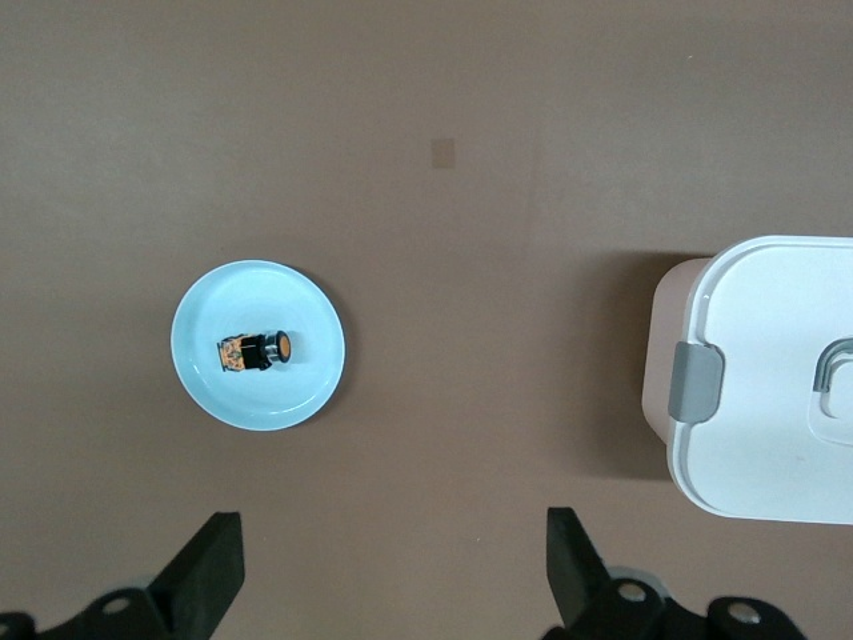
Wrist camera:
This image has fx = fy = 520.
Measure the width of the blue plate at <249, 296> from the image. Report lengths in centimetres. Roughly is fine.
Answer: 19 cm wide.
